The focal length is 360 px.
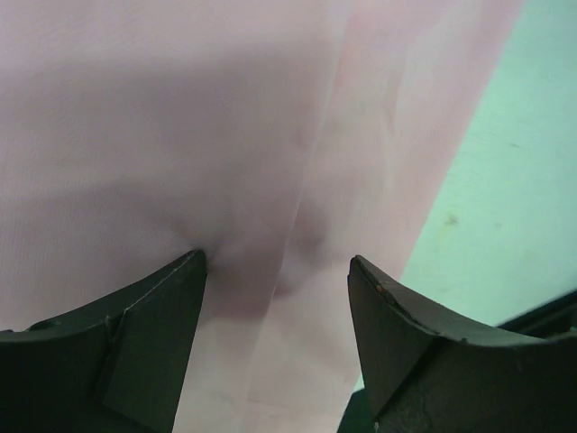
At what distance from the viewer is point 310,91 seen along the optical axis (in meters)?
0.148

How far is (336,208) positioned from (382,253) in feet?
0.149

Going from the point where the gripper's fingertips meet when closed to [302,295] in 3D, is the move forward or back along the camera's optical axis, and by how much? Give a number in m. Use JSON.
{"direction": "forward", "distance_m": 0.034}

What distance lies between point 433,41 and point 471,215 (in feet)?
0.362

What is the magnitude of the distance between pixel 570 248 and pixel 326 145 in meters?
0.270

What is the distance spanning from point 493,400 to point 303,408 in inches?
7.47

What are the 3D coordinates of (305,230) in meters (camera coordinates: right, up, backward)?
(0.009, -0.005, -0.170)

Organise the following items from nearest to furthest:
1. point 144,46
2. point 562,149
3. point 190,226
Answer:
point 144,46, point 190,226, point 562,149

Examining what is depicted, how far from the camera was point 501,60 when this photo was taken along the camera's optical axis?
7.48 inches

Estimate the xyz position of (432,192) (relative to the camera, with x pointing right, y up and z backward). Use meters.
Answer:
(0.083, 0.016, -0.200)

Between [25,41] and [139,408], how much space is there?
4.28 inches

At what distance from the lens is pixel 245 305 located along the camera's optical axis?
0.170 meters

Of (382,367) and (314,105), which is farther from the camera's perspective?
(314,105)

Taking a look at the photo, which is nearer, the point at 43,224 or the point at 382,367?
the point at 382,367

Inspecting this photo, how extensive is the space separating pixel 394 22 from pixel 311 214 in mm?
92

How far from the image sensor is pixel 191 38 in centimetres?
12.2

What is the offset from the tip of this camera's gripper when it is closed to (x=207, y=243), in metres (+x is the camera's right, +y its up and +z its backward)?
(-0.028, 0.008, -0.001)

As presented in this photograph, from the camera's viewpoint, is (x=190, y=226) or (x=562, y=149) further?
(x=562, y=149)

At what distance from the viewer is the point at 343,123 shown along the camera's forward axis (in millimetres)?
160

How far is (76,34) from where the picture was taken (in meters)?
0.108

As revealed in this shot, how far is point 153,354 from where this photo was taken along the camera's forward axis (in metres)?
0.096

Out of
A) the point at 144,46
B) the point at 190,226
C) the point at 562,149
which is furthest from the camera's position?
the point at 562,149

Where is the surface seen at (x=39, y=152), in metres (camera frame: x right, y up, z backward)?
(-0.081, 0.022, -0.114)

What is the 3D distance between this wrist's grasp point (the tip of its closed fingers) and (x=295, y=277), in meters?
0.031

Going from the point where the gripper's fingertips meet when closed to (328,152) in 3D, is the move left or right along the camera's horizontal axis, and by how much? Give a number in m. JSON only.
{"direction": "right", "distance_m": 0.024}

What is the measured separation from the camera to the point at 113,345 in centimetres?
7.4

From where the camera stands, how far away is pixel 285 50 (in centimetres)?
13.7
